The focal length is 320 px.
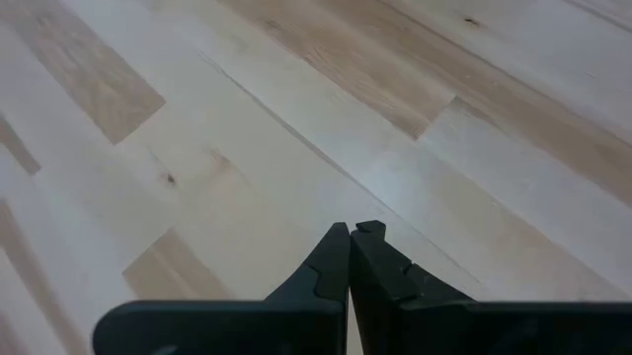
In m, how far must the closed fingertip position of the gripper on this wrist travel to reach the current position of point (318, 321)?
0.07

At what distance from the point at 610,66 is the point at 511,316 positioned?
0.25m

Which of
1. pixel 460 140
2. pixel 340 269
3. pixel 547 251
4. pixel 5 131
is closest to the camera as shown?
pixel 340 269

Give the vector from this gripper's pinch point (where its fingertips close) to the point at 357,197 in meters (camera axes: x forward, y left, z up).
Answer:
(0.078, -0.013, 0.008)

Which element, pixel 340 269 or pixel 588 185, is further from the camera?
pixel 588 185

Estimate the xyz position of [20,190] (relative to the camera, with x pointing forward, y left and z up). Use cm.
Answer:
(21.0, 19.7, -0.8)

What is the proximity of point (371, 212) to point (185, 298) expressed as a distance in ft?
0.37

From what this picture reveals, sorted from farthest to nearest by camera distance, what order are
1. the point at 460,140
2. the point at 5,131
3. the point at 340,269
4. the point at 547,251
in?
1. the point at 5,131
2. the point at 460,140
3. the point at 547,251
4. the point at 340,269

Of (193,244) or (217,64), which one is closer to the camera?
(193,244)

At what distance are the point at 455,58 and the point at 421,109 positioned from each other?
0.05 metres

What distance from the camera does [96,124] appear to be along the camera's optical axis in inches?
8.81

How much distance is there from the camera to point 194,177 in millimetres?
202

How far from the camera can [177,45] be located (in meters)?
0.24

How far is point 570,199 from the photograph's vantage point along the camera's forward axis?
0.576 ft

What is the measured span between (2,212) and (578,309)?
0.29 meters

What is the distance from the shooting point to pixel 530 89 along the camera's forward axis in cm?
20.3

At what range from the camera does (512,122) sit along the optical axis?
0.20m

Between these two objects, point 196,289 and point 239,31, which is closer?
point 196,289

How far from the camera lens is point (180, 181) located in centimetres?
20.1

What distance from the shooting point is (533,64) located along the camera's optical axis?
209 mm

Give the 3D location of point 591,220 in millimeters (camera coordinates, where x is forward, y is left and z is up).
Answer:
(171, -147, -22)

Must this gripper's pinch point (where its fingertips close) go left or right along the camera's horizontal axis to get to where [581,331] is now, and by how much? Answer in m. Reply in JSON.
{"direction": "right", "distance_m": 0.019}

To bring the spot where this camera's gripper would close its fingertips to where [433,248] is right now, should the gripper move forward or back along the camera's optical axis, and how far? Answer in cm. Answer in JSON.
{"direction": "forward", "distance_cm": 6.4}

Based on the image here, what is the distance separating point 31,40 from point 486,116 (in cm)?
35.4

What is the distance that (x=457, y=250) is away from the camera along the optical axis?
0.563 ft

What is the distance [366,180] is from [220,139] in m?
0.10

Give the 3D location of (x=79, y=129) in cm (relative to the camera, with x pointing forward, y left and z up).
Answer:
(22.3, 16.7, 3.5)
